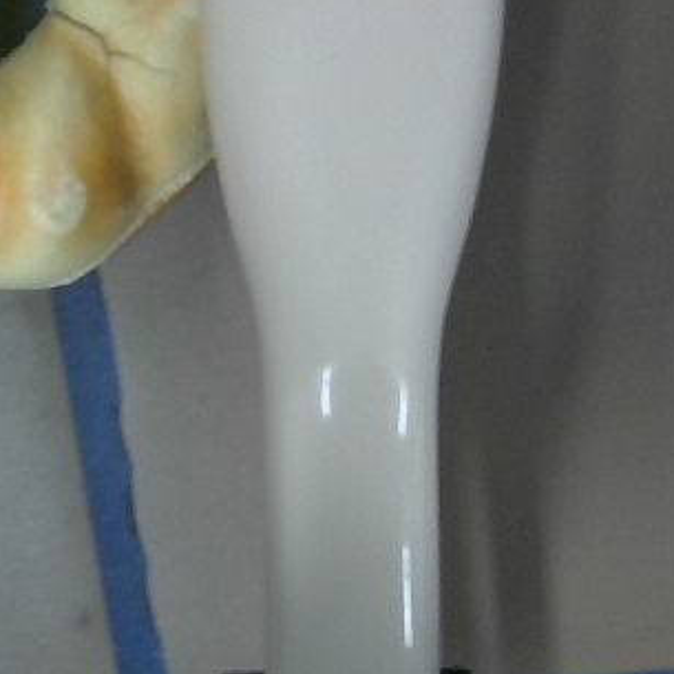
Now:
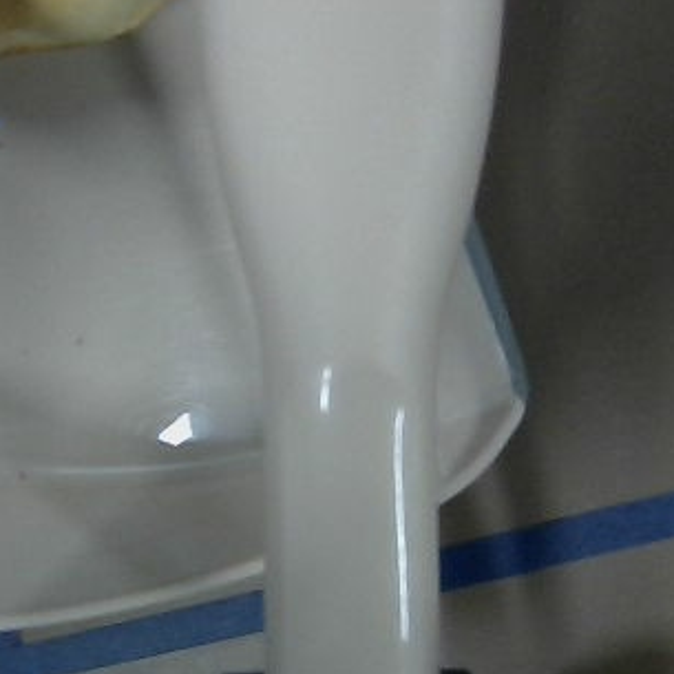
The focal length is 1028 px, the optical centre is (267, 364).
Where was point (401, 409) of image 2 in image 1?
moved
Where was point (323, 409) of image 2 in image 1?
moved
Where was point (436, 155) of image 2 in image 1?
moved
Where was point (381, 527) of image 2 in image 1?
moved
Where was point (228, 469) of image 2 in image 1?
out of view
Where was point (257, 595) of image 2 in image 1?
out of view
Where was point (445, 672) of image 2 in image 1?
on the gripper
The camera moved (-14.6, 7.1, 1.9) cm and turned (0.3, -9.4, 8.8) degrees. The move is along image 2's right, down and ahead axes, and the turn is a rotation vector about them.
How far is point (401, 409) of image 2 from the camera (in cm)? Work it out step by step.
Same point in image 1: it moved, so can't triangulate
Depth by eye ≈ 13.0 cm
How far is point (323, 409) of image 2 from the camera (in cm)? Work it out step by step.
Same point in image 1: it moved, so can't triangulate
Depth by eye ≈ 13.0 cm
